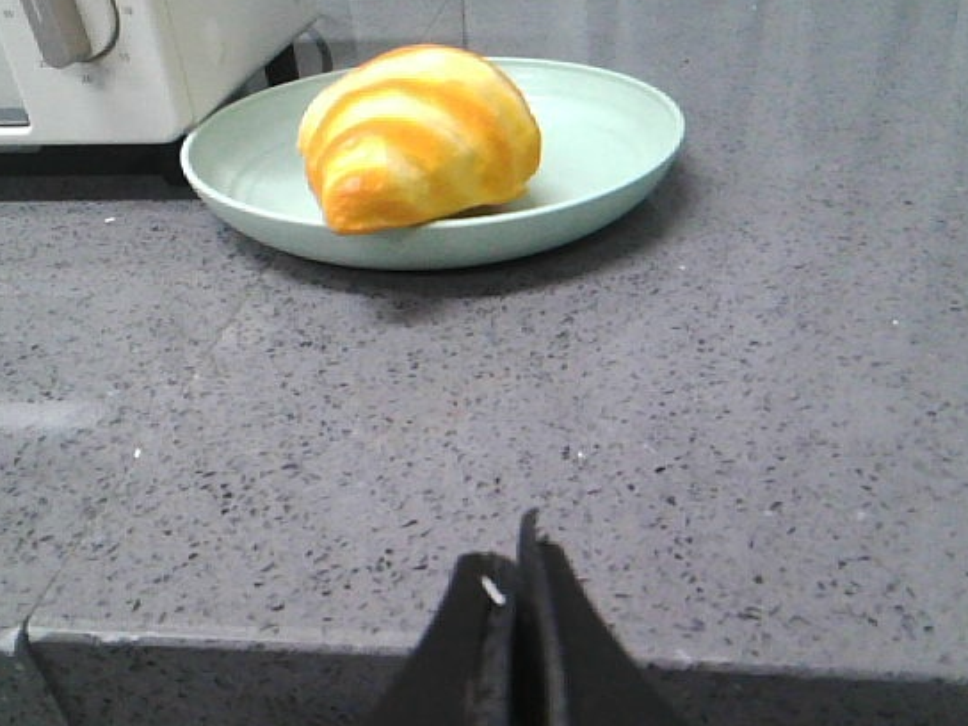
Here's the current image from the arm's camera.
Query: What horizontal-and-vertical displacement aligns the gripper with the bread seen at column 417, row 136? Roughly is fine.
Result: 28mm left, 46mm up
Query: What lateral and vertical jog brings the TCP onto the line toward the green plate seen at column 618, row 141? Roughly is fine.
Result: 47mm right, 34mm up
Query: What direction, left or right, puts the gripper in line with the oven seen at column 130, row 45?
Result: Left
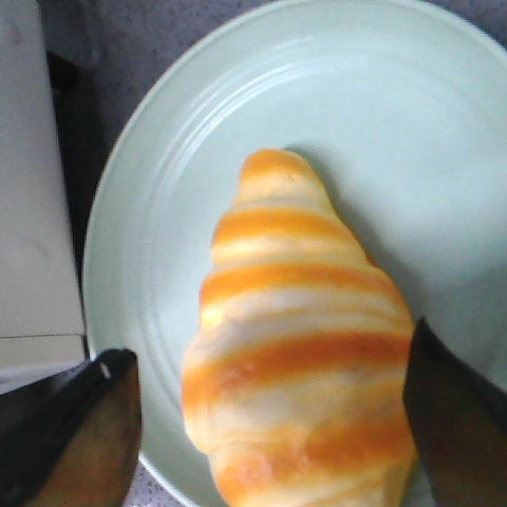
Query: What horizontal-and-vertical displacement aligns the gripper with the plate seen at column 420, row 138? Roughly is fine.
Result: 55mm right, 39mm up
